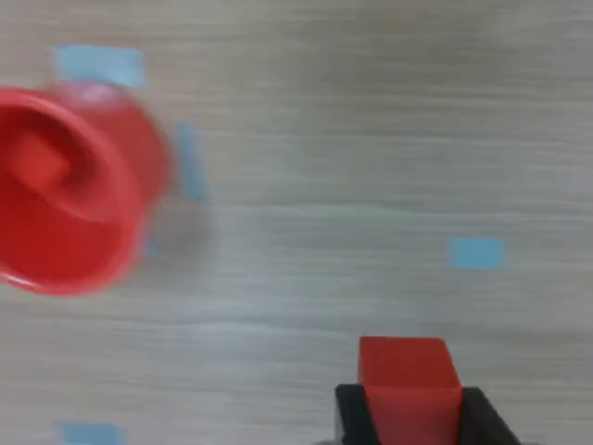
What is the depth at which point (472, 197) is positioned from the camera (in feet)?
1.002

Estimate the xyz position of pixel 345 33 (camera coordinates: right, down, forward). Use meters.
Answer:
(0.024, -0.093, 0.278)

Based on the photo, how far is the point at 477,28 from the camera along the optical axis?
27.1cm

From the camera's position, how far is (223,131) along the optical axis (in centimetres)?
30.4

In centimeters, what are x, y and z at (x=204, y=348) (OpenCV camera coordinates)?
(-5.8, 7.9, 36.3)

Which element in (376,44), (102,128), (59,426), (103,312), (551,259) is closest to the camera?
(102,128)

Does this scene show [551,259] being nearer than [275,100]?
No

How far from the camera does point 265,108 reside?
0.972 feet

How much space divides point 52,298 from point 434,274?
235 millimetres

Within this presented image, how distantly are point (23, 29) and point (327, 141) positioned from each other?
0.542 feet

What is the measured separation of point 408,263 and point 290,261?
0.068 metres

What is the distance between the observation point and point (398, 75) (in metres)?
0.283

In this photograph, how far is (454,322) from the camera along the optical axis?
33.7 centimetres

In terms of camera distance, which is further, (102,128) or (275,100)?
(275,100)

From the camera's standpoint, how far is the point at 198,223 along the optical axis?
12.89 inches

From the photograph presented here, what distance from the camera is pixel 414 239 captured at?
12.53 inches

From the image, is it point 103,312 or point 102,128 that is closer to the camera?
point 102,128

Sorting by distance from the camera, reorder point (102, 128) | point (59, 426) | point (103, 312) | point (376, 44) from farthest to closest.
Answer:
1. point (59, 426)
2. point (103, 312)
3. point (376, 44)
4. point (102, 128)

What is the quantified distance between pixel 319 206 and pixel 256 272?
57mm

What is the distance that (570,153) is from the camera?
29.1 centimetres

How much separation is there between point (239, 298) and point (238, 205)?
62 millimetres

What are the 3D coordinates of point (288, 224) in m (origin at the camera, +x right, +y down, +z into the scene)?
(-0.004, 0.000, 0.322)

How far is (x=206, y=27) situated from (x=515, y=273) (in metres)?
0.213
